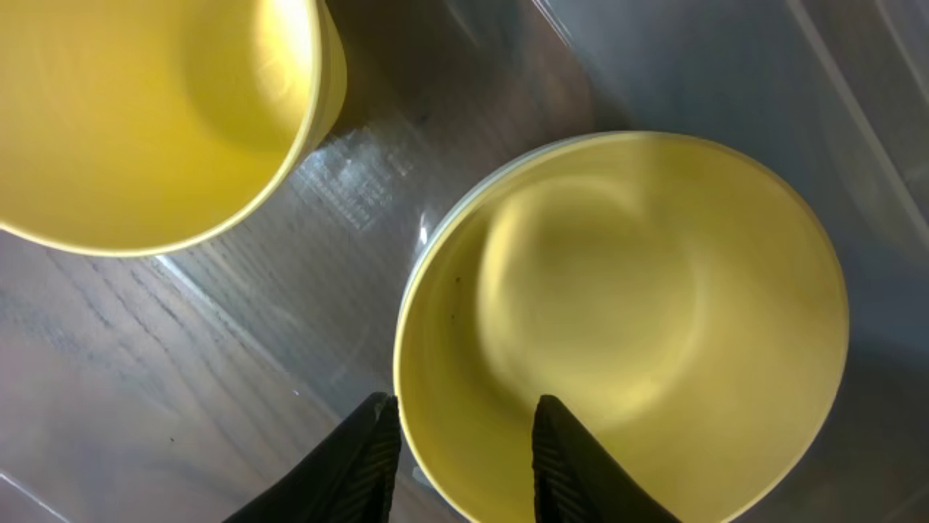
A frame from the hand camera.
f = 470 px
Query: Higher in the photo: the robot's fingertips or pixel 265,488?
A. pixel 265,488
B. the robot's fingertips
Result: B
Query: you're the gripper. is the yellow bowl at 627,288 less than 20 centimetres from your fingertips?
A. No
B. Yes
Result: B
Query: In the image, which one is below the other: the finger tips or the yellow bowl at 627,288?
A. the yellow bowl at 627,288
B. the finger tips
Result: B
